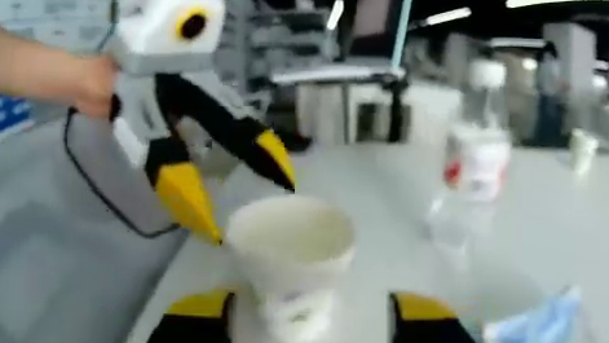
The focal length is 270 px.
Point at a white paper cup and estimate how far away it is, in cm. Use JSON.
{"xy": [282, 225], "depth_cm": 16.6}
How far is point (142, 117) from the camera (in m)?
0.146
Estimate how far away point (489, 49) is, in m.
3.441
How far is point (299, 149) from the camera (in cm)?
50.4
